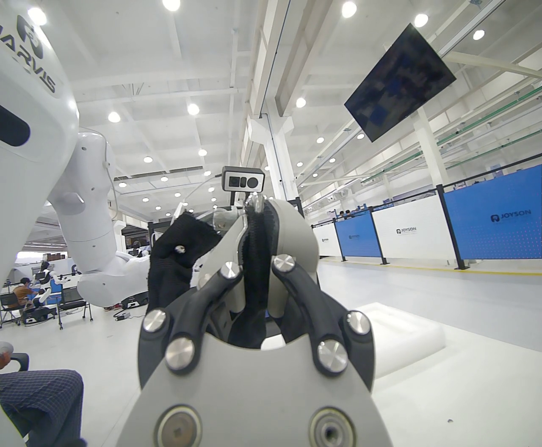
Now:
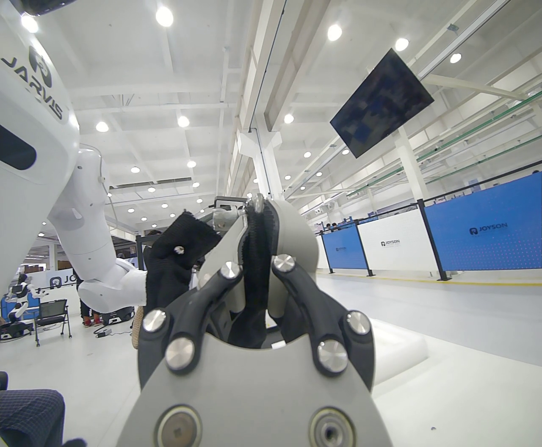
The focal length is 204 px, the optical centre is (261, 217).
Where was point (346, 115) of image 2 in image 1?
[361, 97]
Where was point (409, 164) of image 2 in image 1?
[429, 148]
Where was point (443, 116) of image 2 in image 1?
[465, 97]
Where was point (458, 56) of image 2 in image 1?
[481, 32]
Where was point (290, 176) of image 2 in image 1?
[302, 163]
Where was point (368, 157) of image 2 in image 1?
[385, 141]
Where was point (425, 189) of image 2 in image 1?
[445, 175]
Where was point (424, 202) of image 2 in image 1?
[443, 188]
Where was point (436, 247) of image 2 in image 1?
[455, 235]
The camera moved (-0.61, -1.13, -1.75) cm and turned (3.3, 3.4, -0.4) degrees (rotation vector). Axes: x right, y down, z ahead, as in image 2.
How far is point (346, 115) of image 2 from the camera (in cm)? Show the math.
Same point in image 1: (361, 97)
Lens distortion: too large to triangulate
Depth ~ 315.0 cm
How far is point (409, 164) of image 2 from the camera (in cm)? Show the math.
Same point in image 1: (429, 148)
Lens distortion: too large to triangulate
Depth ~ 322.6 cm
